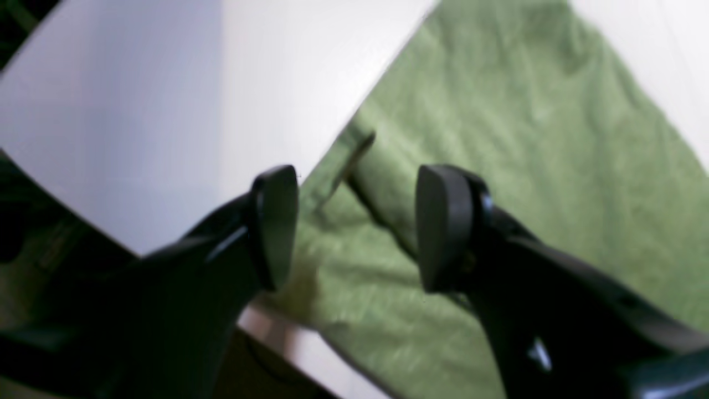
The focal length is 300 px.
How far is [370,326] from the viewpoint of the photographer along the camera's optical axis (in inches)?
7.70

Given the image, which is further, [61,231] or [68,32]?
[61,231]

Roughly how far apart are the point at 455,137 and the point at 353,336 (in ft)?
0.506

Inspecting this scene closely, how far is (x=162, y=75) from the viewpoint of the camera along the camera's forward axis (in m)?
0.178

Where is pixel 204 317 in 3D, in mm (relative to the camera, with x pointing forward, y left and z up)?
(66, 34, -25)

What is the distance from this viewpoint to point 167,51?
17.9cm

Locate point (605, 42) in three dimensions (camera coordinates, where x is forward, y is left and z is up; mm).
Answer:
(252, -208, 136)

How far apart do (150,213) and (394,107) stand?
6.49 inches

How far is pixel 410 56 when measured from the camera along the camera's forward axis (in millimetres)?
215

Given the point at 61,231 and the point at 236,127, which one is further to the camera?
the point at 61,231

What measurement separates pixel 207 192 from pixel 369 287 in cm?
11.6

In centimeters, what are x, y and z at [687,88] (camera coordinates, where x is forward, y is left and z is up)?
(27.3, -30.5, 10.6)

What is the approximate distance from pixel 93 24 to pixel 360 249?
0.677ft

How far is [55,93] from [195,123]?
74mm

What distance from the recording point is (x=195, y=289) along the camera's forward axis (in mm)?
63

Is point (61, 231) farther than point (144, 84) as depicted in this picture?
Yes

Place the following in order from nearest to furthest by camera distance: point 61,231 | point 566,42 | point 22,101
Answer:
1. point 22,101
2. point 566,42
3. point 61,231

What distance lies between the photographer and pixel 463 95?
22.2cm

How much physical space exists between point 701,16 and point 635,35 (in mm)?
102

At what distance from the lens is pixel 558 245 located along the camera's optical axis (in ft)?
0.762

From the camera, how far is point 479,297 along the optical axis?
0.084m

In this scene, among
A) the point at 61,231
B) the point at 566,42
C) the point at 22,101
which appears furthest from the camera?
the point at 61,231

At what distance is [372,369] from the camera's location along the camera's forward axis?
19.3 cm
